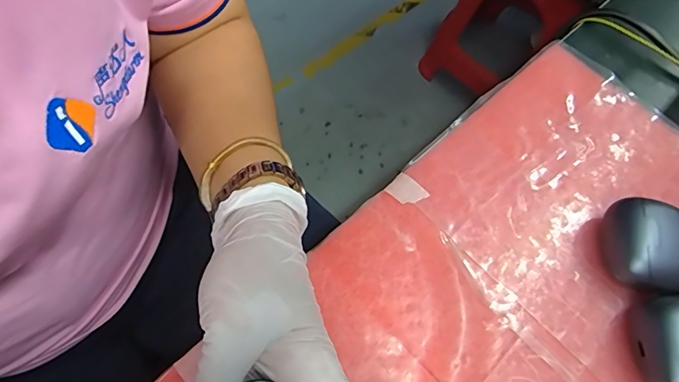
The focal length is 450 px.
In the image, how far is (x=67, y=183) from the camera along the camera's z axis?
0.731 feet

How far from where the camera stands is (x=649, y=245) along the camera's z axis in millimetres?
262

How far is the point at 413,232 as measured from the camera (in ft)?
0.922

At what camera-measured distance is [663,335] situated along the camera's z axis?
244 mm

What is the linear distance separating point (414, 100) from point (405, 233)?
1.034 m

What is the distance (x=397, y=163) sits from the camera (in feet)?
3.824

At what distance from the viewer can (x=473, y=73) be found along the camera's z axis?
1.159 m

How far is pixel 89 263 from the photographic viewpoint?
312mm

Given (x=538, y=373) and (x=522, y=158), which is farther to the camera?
(x=522, y=158)

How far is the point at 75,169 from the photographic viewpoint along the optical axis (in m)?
0.222

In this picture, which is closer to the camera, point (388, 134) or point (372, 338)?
point (372, 338)

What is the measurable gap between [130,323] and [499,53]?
1.377 meters

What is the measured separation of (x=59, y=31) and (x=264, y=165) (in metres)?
0.111

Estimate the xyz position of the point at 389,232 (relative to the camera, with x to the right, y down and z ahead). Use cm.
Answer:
(3.1, 2.6, 27.8)

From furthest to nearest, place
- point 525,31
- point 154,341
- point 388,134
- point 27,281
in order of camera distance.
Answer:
1. point 525,31
2. point 388,134
3. point 154,341
4. point 27,281

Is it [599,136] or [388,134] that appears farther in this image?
[388,134]

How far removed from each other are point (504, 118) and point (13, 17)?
0.957 feet

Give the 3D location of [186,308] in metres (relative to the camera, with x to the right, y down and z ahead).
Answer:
(-0.156, 0.120, 0.448)

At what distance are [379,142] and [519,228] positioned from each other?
0.920 metres

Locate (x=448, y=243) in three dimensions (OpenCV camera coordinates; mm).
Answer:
(67, 33, 278)

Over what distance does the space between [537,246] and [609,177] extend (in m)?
0.082

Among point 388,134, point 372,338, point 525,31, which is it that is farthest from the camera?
point 525,31

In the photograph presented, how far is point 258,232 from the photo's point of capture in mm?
209
